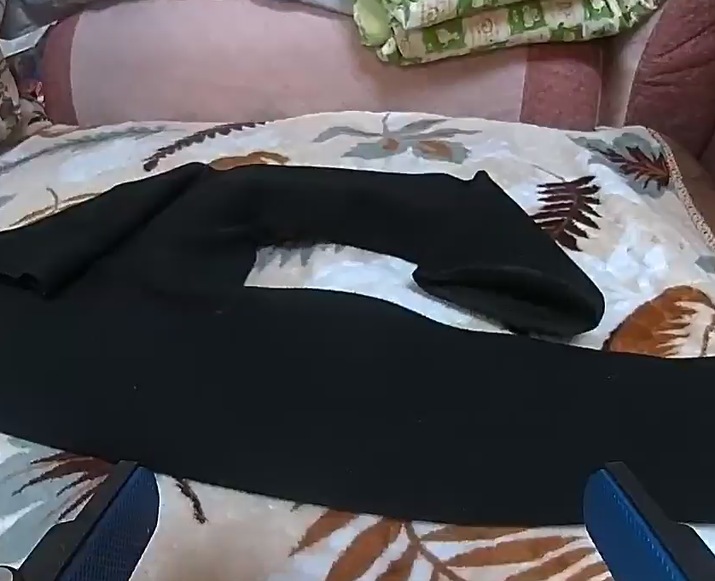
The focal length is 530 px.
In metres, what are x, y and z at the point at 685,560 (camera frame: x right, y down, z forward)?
(0.055, 0.045, 0.067)

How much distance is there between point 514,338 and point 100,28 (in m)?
0.71

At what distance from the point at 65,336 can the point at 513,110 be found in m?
0.54

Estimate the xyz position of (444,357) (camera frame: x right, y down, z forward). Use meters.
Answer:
(0.044, 0.034, 0.265)

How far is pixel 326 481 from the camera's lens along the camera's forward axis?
0.707 ft

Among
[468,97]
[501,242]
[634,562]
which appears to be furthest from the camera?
[468,97]

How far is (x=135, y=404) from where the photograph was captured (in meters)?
0.24

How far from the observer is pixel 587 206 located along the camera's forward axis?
41.8 centimetres

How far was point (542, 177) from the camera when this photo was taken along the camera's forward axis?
463 mm

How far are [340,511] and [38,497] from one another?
149mm

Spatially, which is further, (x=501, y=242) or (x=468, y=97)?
(x=468, y=97)

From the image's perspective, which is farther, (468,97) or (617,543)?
(468,97)

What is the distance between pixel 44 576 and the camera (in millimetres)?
64

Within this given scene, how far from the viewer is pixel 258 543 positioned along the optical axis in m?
0.19

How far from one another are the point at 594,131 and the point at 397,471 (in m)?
0.51

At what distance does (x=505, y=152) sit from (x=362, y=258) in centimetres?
24.6

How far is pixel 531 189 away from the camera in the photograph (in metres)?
0.44

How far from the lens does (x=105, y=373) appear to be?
25.5cm

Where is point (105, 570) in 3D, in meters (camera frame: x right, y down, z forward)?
(-0.046, 0.050, 0.078)

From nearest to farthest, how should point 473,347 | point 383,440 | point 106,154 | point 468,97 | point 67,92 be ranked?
1. point 383,440
2. point 473,347
3. point 106,154
4. point 468,97
5. point 67,92

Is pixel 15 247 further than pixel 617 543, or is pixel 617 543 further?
pixel 15 247

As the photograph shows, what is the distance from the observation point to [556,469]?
213 millimetres

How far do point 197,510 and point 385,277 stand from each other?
7.27 inches
